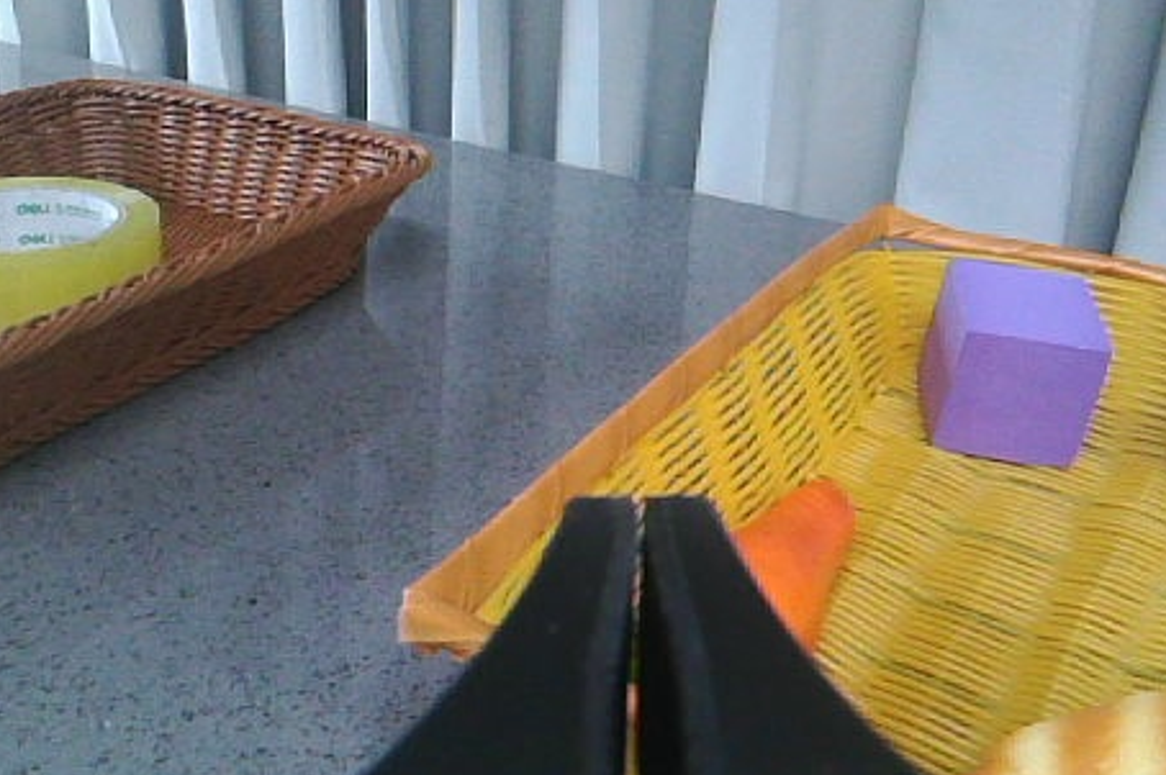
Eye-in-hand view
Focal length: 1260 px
Q1. After a horizontal mirror of the image, is the purple cube at 1015,357 found to the left or right of the orange carrot at 797,542?
A1. left

Q2. If you swept your eyes up from the bottom edge of the picture, which of the purple cube at 1015,357 or the orange carrot at 797,542 would you come to first?
A2. the orange carrot

Q3. After the orange carrot at 797,542 and the purple cube at 1015,357 trade places, the orange carrot at 797,542 ends up on which side of where it started in the image, left or right?
A3. right

